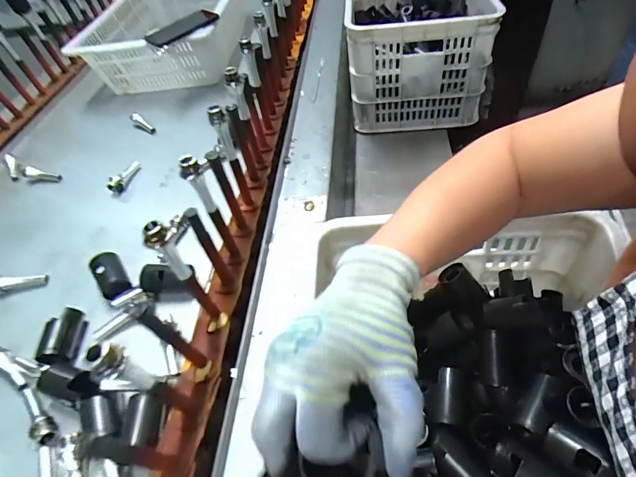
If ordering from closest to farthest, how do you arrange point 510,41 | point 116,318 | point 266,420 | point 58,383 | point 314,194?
point 266,420, point 58,383, point 116,318, point 314,194, point 510,41

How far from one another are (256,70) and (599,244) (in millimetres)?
579

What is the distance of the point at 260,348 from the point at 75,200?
1.529 ft

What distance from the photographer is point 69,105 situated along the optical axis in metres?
0.874

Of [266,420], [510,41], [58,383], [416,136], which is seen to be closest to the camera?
[266,420]

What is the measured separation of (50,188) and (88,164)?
0.076 meters

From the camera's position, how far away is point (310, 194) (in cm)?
63.5

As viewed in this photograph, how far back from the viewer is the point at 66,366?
1.585 ft

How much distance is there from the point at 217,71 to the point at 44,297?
0.551m

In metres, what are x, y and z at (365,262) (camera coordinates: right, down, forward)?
(0.035, 0.016, 0.260)

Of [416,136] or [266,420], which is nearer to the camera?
[266,420]

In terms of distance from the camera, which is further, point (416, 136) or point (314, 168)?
point (416, 136)

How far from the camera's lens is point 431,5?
0.962 meters

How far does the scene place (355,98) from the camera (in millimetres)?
893

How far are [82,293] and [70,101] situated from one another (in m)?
0.547

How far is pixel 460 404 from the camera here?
44.0 centimetres

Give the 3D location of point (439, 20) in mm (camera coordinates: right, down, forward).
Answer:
(240, -427, 693)

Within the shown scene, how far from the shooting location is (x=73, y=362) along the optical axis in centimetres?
49.5

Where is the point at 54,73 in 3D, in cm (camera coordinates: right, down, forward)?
(-59.9, -37.9, 88.0)

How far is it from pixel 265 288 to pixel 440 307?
247 millimetres

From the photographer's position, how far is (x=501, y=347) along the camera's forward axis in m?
0.431

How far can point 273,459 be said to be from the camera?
20.1 centimetres

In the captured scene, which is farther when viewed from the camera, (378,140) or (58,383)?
(378,140)
